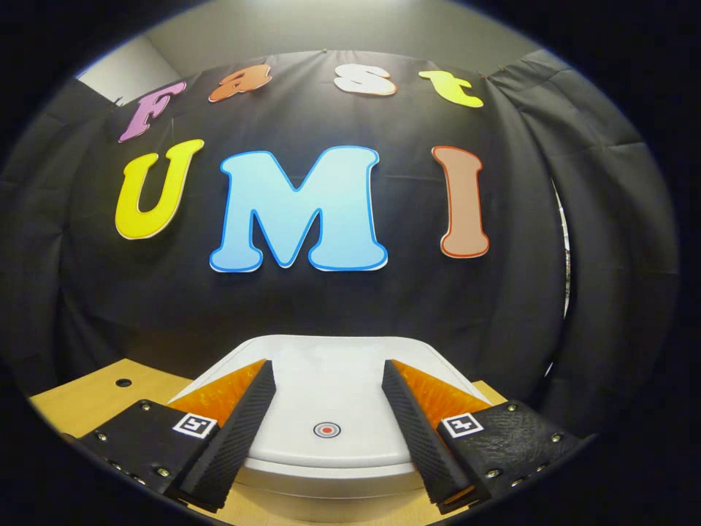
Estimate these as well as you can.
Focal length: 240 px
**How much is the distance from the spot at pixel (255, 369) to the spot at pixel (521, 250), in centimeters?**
64.3 cm

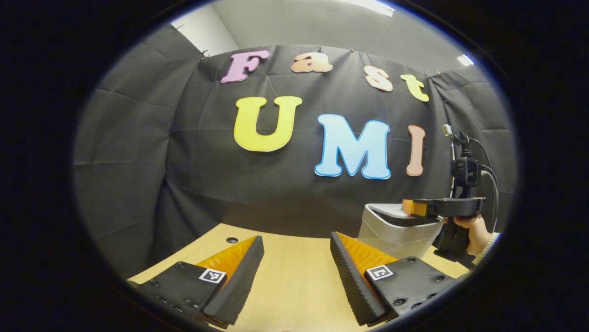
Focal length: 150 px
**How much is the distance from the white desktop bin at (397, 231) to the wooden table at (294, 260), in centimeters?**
44.5 cm

